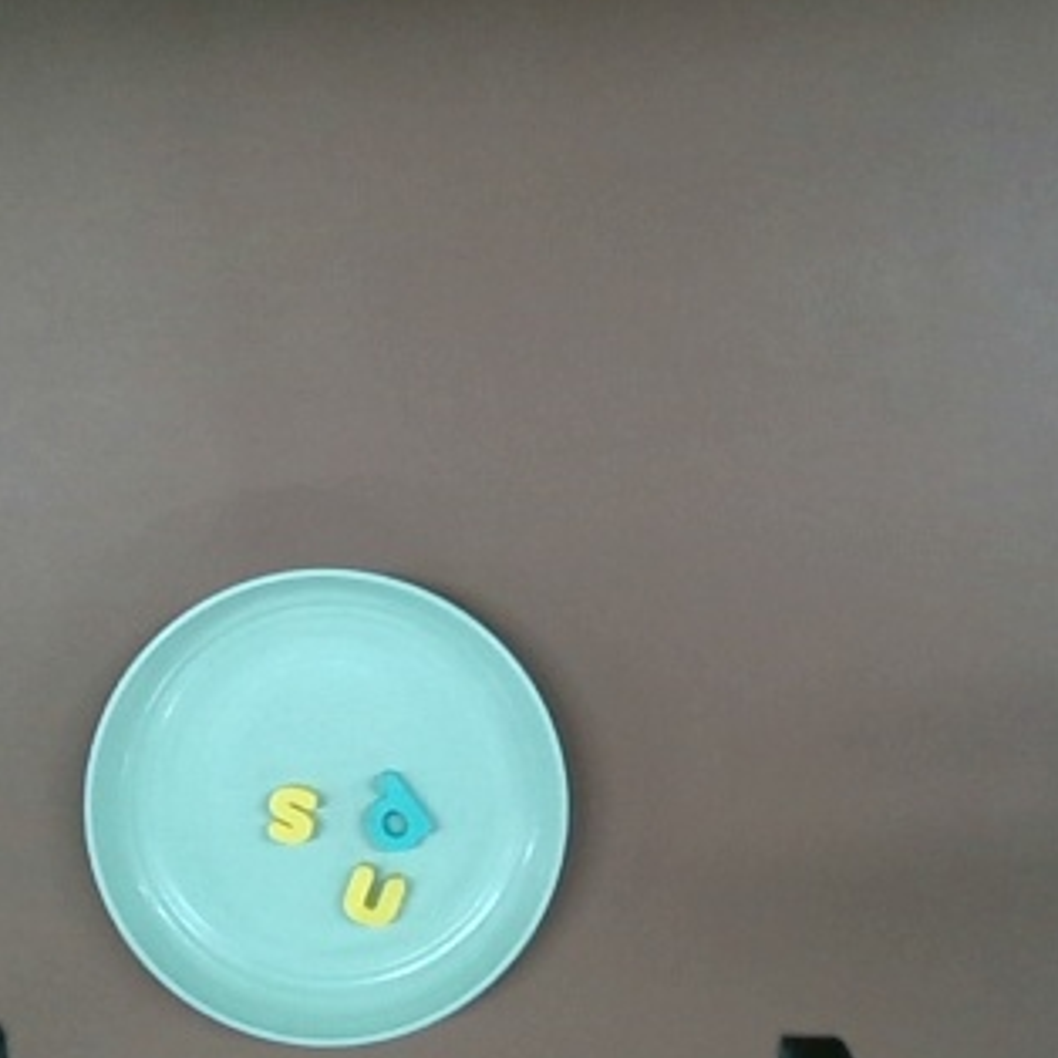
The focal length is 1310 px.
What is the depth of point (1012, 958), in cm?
56.5
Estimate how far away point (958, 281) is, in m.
0.549
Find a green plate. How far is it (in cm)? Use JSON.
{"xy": [197, 904], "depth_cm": 55.6}
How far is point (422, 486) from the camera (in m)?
0.553
